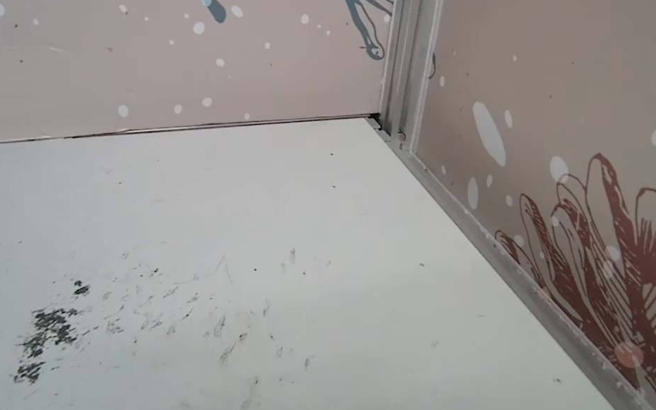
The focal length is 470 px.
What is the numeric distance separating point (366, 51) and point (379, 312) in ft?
1.036

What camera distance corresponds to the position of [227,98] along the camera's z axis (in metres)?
0.503

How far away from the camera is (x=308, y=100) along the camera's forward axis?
1.745 feet

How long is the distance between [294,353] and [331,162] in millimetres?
206

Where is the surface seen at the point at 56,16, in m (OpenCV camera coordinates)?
(-0.230, -0.151, 0.422)

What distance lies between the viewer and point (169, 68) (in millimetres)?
471

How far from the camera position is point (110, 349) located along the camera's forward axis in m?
0.264

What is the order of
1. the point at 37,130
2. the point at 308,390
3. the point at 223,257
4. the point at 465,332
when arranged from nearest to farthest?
the point at 308,390 < the point at 465,332 < the point at 223,257 < the point at 37,130

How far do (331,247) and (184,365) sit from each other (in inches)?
5.03

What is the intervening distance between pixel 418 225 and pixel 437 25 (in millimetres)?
222

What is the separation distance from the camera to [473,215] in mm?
467

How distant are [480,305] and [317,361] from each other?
0.117m

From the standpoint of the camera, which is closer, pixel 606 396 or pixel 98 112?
pixel 606 396

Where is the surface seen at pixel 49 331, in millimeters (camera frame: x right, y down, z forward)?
(-150, 64, 270)

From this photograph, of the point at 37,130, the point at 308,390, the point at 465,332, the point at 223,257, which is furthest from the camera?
the point at 37,130

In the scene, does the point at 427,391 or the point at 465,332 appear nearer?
the point at 427,391

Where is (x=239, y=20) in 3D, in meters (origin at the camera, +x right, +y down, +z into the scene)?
(-0.084, -0.168, 0.468)

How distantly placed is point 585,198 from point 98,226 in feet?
1.135

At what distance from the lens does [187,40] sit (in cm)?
46.4

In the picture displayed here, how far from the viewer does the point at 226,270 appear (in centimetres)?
31.9

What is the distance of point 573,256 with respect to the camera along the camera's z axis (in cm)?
34.8

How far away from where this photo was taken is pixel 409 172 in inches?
17.20

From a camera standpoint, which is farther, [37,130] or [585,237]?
[37,130]
